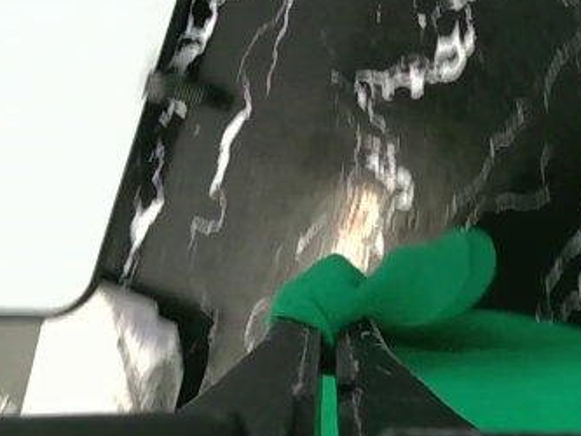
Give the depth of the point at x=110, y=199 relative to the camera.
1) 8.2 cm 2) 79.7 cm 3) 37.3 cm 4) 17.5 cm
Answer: 3) 37.3 cm
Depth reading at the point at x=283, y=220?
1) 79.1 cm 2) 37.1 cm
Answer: 2) 37.1 cm
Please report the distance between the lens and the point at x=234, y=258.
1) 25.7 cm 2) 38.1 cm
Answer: 2) 38.1 cm
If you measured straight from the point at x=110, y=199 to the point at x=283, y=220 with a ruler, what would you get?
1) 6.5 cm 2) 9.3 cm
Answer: 2) 9.3 cm
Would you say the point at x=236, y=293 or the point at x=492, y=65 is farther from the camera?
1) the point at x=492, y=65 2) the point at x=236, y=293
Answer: 2) the point at x=236, y=293
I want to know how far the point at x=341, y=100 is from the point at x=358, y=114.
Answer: 1.2 cm
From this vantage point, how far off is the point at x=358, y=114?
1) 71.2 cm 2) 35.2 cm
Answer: 2) 35.2 cm
